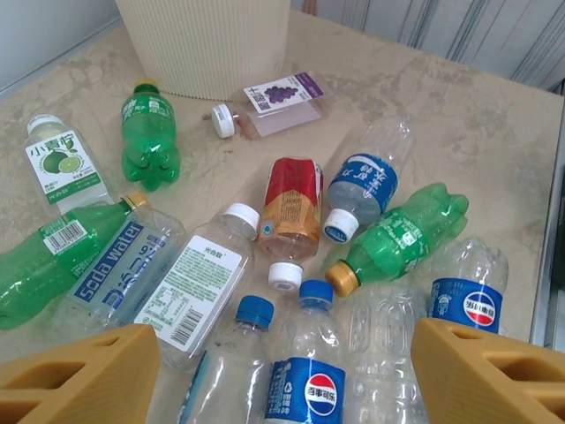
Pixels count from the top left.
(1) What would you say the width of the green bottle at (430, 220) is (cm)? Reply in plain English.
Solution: I'd estimate 5.2 cm.
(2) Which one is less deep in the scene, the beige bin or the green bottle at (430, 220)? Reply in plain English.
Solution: Should be the green bottle.
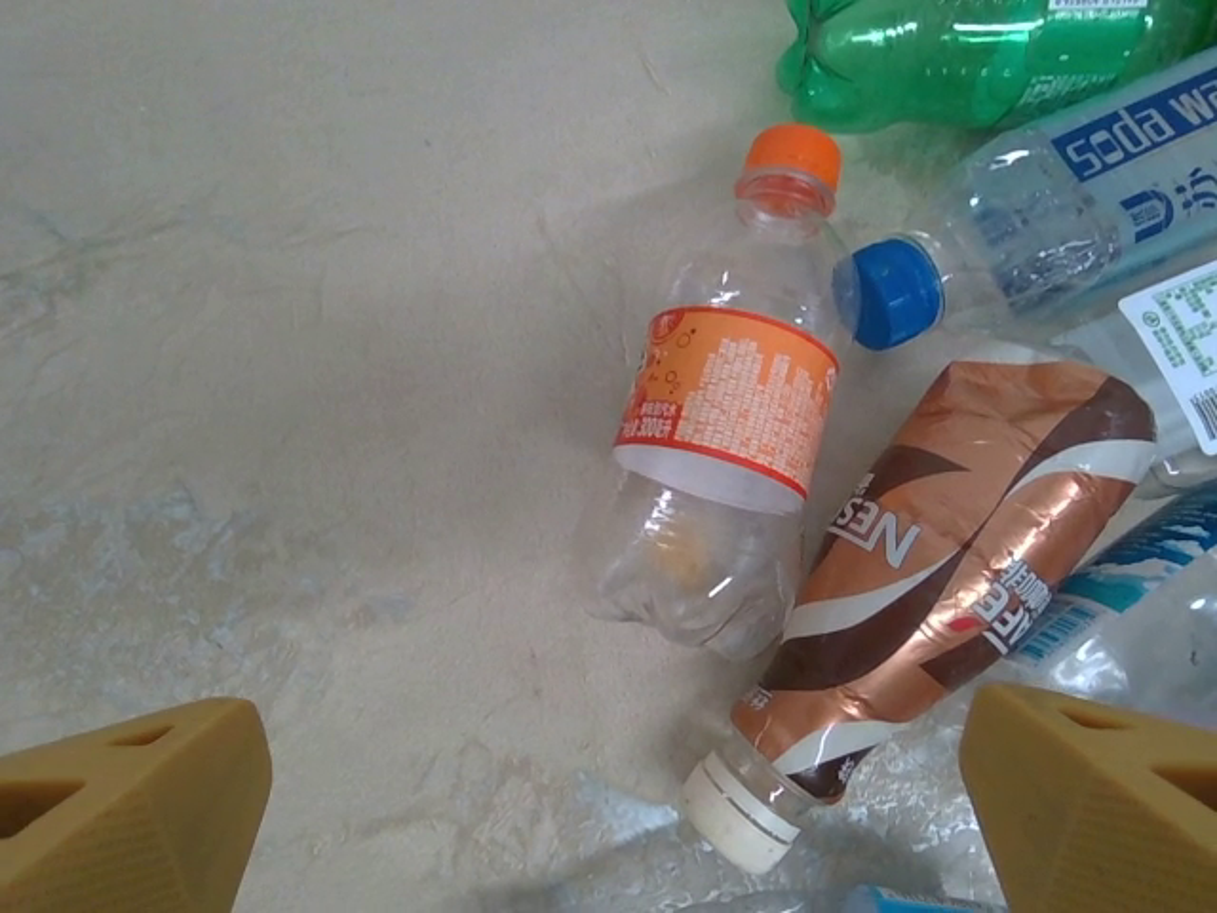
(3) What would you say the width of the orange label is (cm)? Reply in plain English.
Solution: I'd estimate 5.2 cm.
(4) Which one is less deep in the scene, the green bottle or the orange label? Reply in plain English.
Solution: Should be the orange label.
